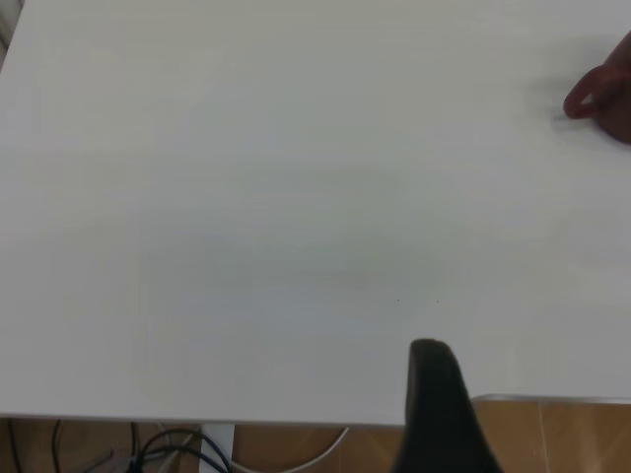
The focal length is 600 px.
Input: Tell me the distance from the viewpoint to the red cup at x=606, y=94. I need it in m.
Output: about 0.53m
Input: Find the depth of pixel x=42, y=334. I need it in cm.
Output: about 50cm
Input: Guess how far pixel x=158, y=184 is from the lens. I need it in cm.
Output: about 55cm
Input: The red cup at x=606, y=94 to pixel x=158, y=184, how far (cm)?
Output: about 40cm
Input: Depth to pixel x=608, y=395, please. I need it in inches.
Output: about 19in
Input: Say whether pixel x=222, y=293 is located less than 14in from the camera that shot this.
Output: no
